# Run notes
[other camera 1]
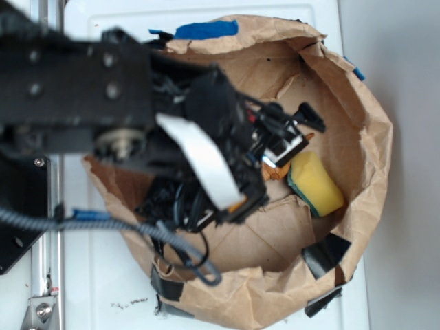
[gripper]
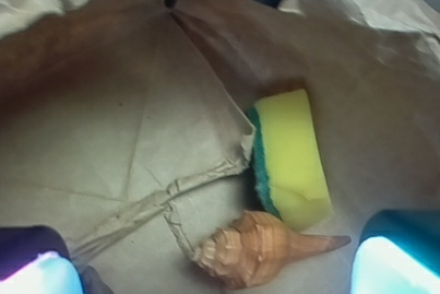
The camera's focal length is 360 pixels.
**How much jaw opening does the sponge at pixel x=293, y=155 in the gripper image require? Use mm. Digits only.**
29

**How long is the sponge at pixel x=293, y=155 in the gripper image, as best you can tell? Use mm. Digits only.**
64

